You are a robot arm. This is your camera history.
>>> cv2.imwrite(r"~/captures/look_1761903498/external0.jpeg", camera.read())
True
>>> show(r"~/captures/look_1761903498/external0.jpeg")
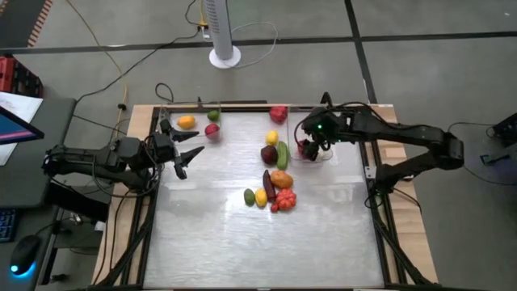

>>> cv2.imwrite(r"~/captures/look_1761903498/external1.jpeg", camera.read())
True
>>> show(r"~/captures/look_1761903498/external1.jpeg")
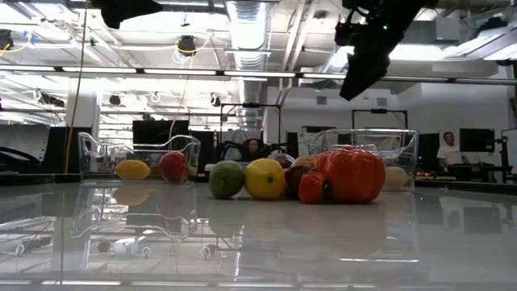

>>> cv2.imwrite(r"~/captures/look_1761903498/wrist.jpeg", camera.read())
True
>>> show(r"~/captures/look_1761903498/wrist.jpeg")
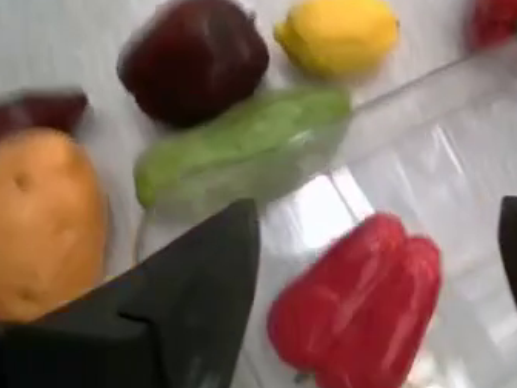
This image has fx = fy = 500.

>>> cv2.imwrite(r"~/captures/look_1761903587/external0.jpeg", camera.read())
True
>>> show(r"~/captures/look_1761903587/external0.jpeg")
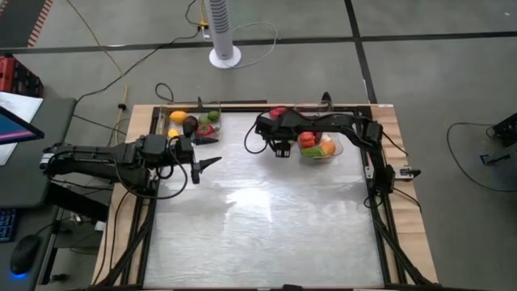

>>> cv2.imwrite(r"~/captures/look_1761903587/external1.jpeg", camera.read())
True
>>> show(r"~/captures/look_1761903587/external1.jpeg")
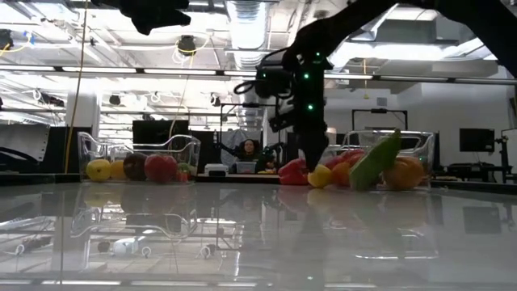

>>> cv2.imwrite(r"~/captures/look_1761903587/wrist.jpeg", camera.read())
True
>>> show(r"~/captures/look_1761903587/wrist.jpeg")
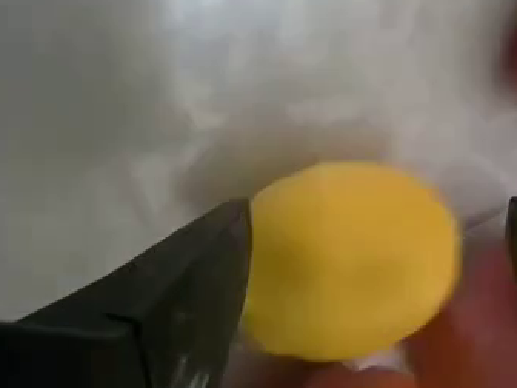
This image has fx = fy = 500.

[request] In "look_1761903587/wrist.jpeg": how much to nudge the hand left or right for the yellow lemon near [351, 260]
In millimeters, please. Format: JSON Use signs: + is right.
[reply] {"right_mm": -6}
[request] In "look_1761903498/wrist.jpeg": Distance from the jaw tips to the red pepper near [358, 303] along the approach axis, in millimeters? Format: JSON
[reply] {"result_mm": 84}
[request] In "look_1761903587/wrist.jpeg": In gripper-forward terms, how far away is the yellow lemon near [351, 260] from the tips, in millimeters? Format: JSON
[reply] {"result_mm": 7}
